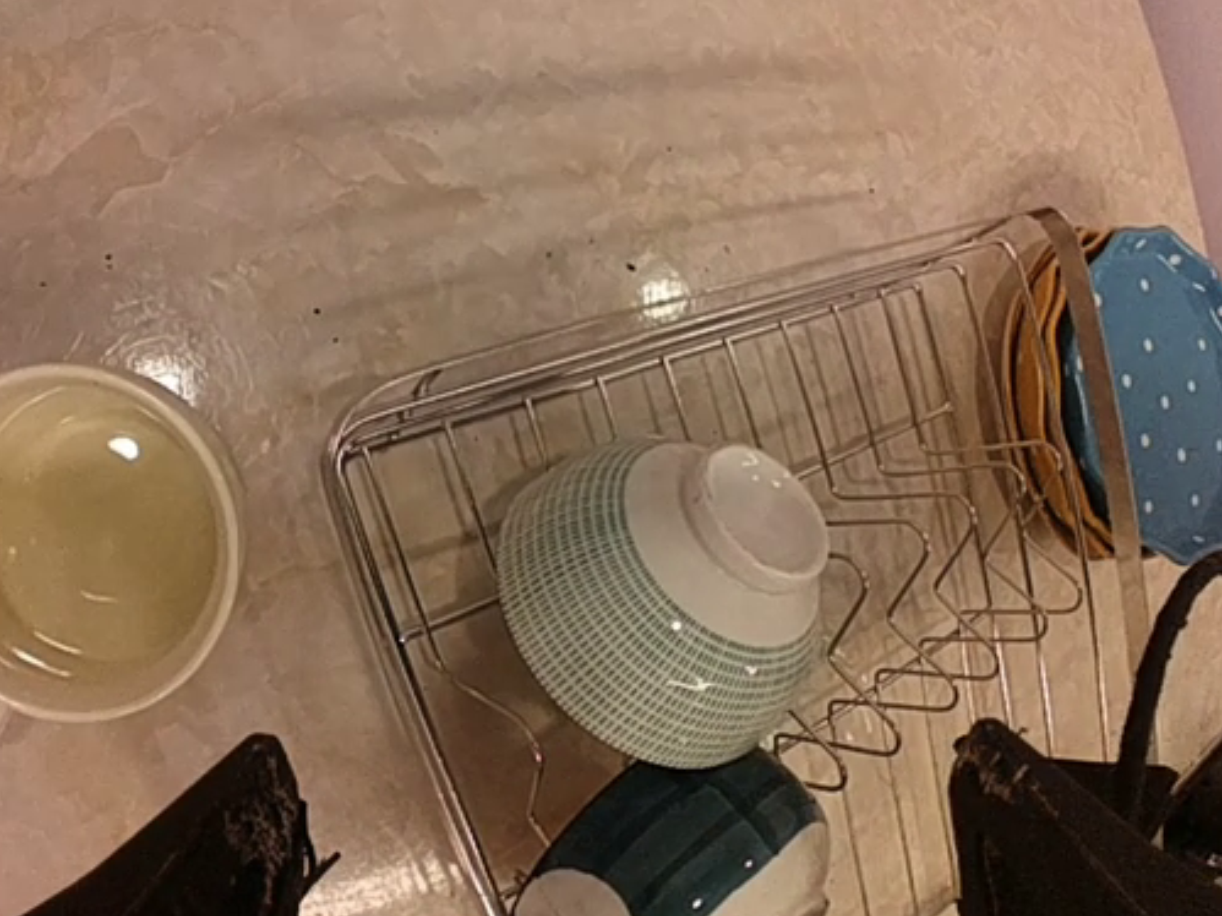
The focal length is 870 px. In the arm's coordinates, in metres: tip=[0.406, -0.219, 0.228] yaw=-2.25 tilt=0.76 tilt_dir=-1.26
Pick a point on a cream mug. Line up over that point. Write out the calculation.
Cream mug: pixel (67, 535)
Spot straight below the gripper: (331, 590)
Gap right in the image: about -0.093 m
Gap up in the image: about 0.018 m
Image right, in the arm's axes = (cos(yaw), sin(yaw)) = (cos(-2.25), sin(-2.25)) = (-0.628, -0.778)
Image up, in the arm's axes = (-sin(yaw), cos(yaw)) = (0.778, -0.628)
Move = gap right * image right + gap up * image up = -0.093 * (-0.628, -0.778) + 0.018 * (0.778, -0.628) = (0.072, 0.061) m
Target = tip + move = (0.406, -0.219) + (0.072, 0.061) = (0.478, -0.158) m
Distance to move = sqrt(0.072^2 + 0.061^2) = 0.094 m
Lined up before the move (within 0.02 m)? 0.094 >= 0.02, so no
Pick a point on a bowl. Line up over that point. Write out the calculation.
Bowl: pixel (662, 564)
Spot straight below the gripper: (331, 590)
Gap right in the image: about 0.072 m
Gap up in the image: about 0.014 m
Image right, in the arm's axes = (cos(yaw), sin(yaw)) = (cos(-2.25), sin(-2.25)) = (-0.628, -0.778)
Image up, in the arm's axes = (-sin(yaw), cos(yaw)) = (0.778, -0.628)
Move = gap right * image right + gap up * image up = 0.072 * (-0.628, -0.778) + 0.014 * (0.778, -0.628) = (-0.034, -0.065) m
Target = tip + move = (0.406, -0.219) + (-0.034, -0.065) = (0.372, -0.284) m
Distance to move = sqrt((-0.034)^2 + (-0.065)^2) = 0.073 m
Lined up before the move (within 0.02 m)? 0.073 >= 0.02, so no
